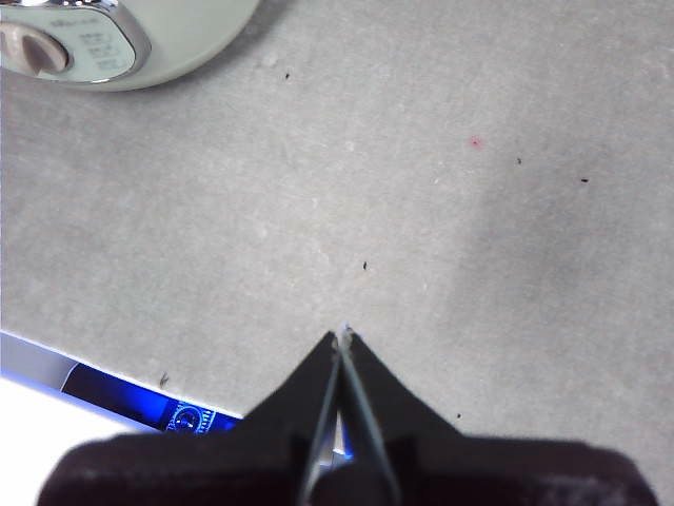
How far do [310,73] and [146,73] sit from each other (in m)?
0.125

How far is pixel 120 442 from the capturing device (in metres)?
0.056

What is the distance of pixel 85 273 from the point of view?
13.71 inches

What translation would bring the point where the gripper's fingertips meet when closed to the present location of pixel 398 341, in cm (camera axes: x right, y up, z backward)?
(3.8, -3.6, -22.5)

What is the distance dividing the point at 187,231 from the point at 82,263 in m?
0.078

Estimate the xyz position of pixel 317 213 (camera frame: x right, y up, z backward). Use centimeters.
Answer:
(-2.2, 2.9, -36.6)

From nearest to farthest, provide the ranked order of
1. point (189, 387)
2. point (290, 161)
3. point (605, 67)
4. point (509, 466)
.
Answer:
point (509, 466)
point (189, 387)
point (290, 161)
point (605, 67)

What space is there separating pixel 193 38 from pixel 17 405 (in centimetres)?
28.0

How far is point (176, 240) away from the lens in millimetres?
357

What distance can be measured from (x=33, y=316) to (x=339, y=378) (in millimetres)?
319

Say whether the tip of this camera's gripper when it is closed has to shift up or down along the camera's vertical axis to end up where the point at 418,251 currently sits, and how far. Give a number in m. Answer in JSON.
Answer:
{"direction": "up", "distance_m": 0.030}

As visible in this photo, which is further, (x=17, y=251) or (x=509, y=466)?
(x=17, y=251)

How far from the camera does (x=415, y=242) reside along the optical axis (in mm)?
364

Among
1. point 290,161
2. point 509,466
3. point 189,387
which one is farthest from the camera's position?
point 290,161

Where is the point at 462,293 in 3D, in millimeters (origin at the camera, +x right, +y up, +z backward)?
(88, -32, -357)

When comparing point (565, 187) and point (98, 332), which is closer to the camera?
point (98, 332)

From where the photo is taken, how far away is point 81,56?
0.297 metres

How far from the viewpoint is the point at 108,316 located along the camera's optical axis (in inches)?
13.49

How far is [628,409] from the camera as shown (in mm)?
344

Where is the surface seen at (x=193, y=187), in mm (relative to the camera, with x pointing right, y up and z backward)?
(-117, 49, -366)

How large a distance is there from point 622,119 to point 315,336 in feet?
1.001

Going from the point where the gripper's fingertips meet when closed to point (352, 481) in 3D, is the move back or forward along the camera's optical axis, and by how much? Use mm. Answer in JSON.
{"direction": "back", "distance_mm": 29}

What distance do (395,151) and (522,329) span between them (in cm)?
16.7

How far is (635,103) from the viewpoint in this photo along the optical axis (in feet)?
1.293

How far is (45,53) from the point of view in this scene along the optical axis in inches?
11.29

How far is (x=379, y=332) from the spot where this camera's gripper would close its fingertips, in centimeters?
22.9

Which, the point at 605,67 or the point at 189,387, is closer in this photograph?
the point at 189,387
